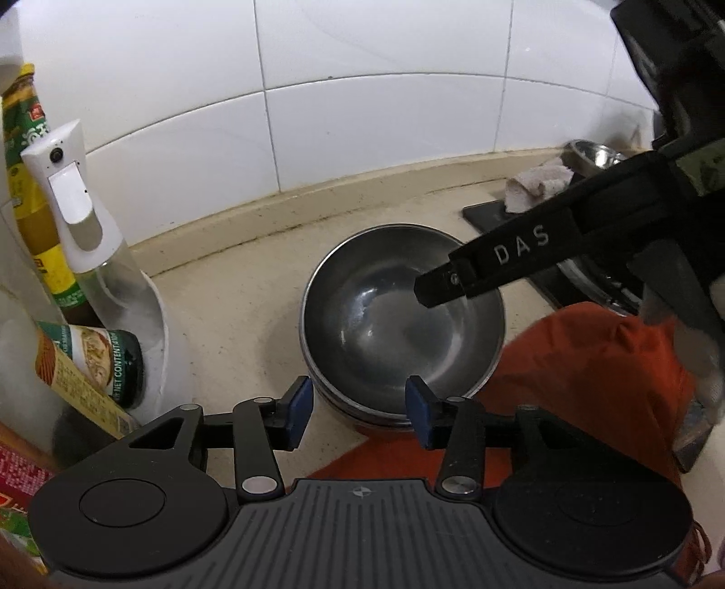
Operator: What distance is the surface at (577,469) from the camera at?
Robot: The depth is 5.6 cm.
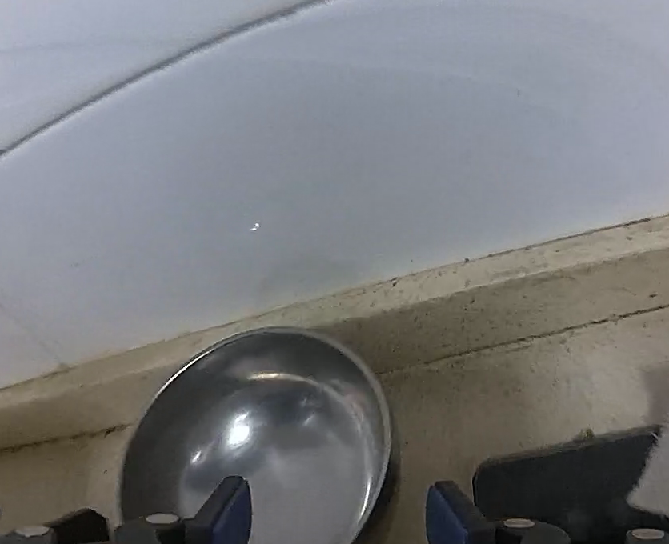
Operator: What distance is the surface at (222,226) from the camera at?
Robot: The depth is 23.9 cm.
